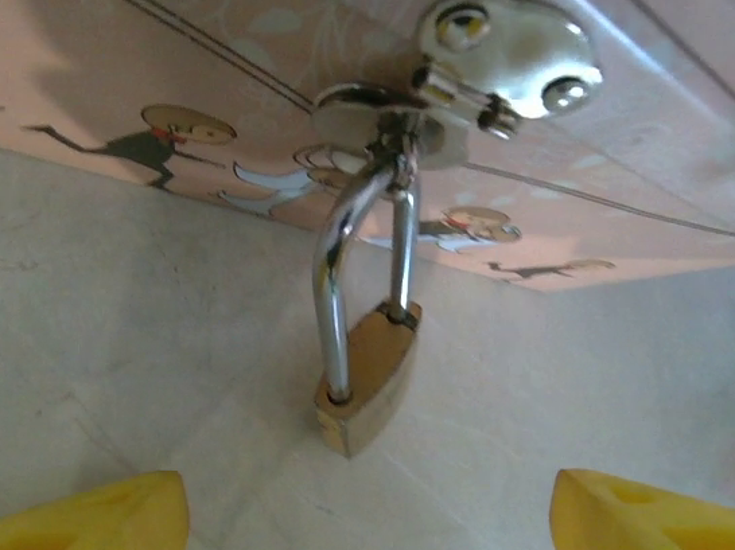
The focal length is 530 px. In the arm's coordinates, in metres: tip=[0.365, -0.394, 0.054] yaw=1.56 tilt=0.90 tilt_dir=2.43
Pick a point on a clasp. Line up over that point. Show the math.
Clasp: at (506, 49)
Going straight down, the gripper lands at: (283, 481)
Offset right in the picture ≈ -0.022 m, ignoring height (the point only appears right of the landing spot because of the viewpoint)
Offset up in the picture ≈ 0.052 m
Picture right, in the arm's axes = (cos(yaw), sin(yaw)) = (cos(1.56), sin(1.56)) = (0.011, 1.000)
Picture up, in the arm's axes = (-sin(yaw), cos(yaw)) = (-1.000, 0.011)
Move = offset right × picture right + offset up × picture up = -0.022 × (0.011, 1.000) + 0.052 × (-1.000, 0.011) = (-0.052, -0.021) m
New position = tip + move = (0.365, -0.394) + (-0.052, -0.021) = (0.313, -0.415) m
Length of the move = √((-0.052)² + (-0.021)²) = 0.056 m
Lined up already (within 0.02 m)? 0.056 ≥ 0.02, so no
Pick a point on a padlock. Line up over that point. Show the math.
Padlock: at (369, 379)
Going straight down, the gripper lands at: (283, 481)
Offset right in the picture ≈ 0.003 m
Offset up in the picture ≈ 0.021 m
Picture right, in the arm's axes = (cos(yaw), sin(yaw)) = (cos(1.56), sin(1.56)) = (0.011, 1.000)
Picture up, in the arm's axes = (-sin(yaw), cos(yaw)) = (-1.000, 0.011)
Move = offset right × picture right + offset up × picture up = 0.003 × (0.011, 1.000) + 0.021 × (-1.000, 0.011) = (-0.021, 0.003) m
New position = tip + move = (0.365, -0.394) + (-0.021, 0.003) = (0.344, -0.391) m
Length of the move = √((-0.021)² + 0.003²) = 0.021 m
Lined up already (within 0.02 m)? 0.021 ≥ 0.02, so no
